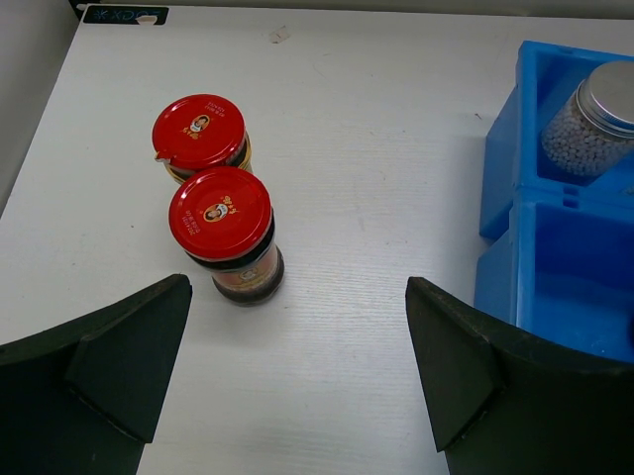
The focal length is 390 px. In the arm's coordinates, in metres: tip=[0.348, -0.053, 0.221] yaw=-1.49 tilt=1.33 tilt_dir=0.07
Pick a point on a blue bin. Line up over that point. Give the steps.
Blue bin: pixel (551, 69)
Where the gripper would land: (299, 362)
Offset right in the image ≈ 0.221 m
Offset up in the image ≈ 0.236 m
Image right, in the arm's axes = (cos(yaw), sin(yaw)) = (cos(-1.49), sin(-1.49)) = (0.081, -0.997)
Image up, in the arm's axes = (-sin(yaw), cos(yaw)) = (0.997, 0.081)
Move = offset right × image right + offset up × image up = 0.221 × (0.081, -0.997) + 0.236 × (0.997, 0.081) = (0.253, -0.201) m
New position = tip + move = (0.348, -0.053) + (0.253, -0.201) = (0.601, -0.254) m
Distance to move = √(0.253² + (-0.201)²) = 0.323 m
Already lined up (within 0.02 m)? 0.323 ≥ 0.02, so no
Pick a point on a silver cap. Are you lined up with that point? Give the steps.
Silver cap: pixel (606, 94)
Where the gripper would land: (299, 362)
Offset right in the image ≈ 0.204 m
Offset up in the image ≈ 0.151 m
Image right, in the arm's axes = (cos(yaw), sin(yaw)) = (cos(-1.49), sin(-1.49)) = (0.081, -0.997)
Image up, in the arm's axes = (-sin(yaw), cos(yaw)) = (0.997, 0.081)
Move = offset right × image right + offset up × image up = 0.204 × (0.081, -0.997) + 0.151 × (0.997, 0.081) = (0.167, -0.191) m
New position = tip + move = (0.348, -0.053) + (0.167, -0.191) = (0.515, -0.244) m
Distance to move = √(0.167² + (-0.191)²) = 0.254 m
Lined up (within 0.02 m)? 0.254 ≥ 0.02, so no
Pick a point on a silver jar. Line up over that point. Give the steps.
Silver jar: pixel (588, 136)
Where the gripper would land: (299, 362)
Offset right in the image ≈ 0.203 m
Offset up in the image ≈ 0.135 m
Image right, in the arm's axes = (cos(yaw), sin(yaw)) = (cos(-1.49), sin(-1.49)) = (0.081, -0.997)
Image up, in the arm's axes = (-sin(yaw), cos(yaw)) = (0.997, 0.081)
Move = offset right × image right + offset up × image up = 0.203 × (0.081, -0.997) + 0.135 × (0.997, 0.081) = (0.151, -0.191) m
New position = tip + move = (0.348, -0.053) + (0.151, -0.191) = (0.499, -0.244) m
Distance to move = √(0.151² + (-0.191)²) = 0.243 m
Already lined up (within 0.02 m)? 0.243 ≥ 0.02, so no
